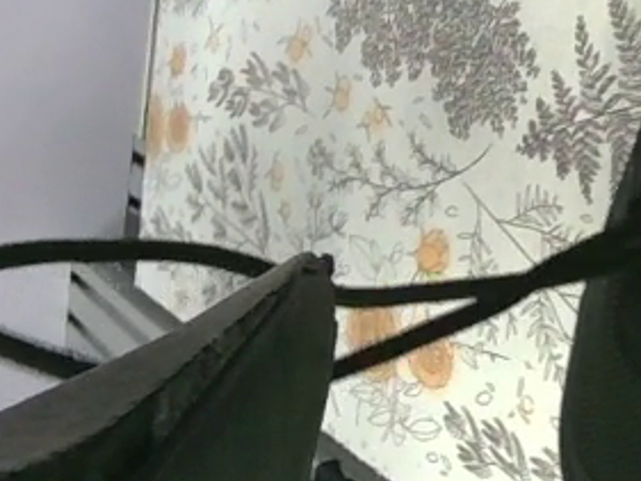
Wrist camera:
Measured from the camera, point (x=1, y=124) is 69.3 cm away.
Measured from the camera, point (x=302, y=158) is 47.3 cm away.
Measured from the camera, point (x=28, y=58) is 68.8 cm away.
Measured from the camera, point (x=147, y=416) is 9.3 cm away.
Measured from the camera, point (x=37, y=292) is 74.7 cm away.
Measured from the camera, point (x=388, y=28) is 40.8 cm away.
